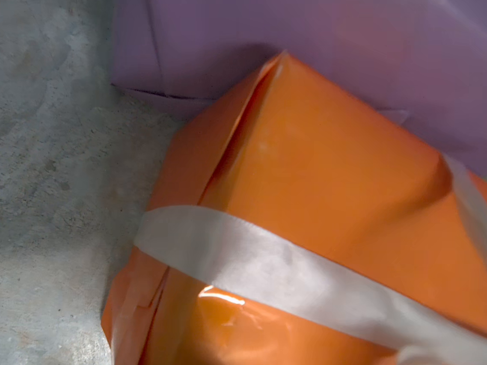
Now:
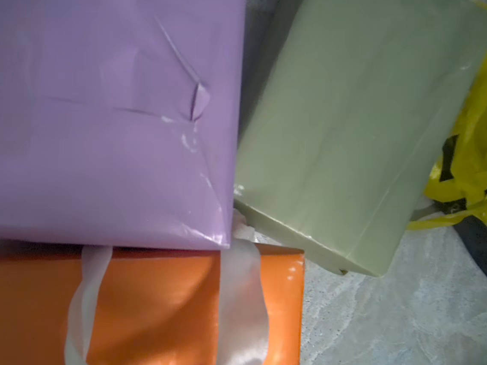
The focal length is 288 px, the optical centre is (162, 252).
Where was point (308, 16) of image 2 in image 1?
out of view
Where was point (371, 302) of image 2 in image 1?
hidden
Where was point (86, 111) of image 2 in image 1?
out of view
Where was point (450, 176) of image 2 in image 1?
out of view
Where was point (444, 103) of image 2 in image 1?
out of view
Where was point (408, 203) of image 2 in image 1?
out of view
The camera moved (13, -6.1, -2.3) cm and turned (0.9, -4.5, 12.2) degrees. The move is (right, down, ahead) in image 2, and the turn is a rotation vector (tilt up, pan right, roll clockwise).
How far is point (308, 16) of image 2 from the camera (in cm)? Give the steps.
In image 1: out of view, so can't triangulate
Estimated depth ≈ 17.9 cm
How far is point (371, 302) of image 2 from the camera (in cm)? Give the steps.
In image 1: hidden, so can't triangulate
Estimated depth ≈ 27.3 cm
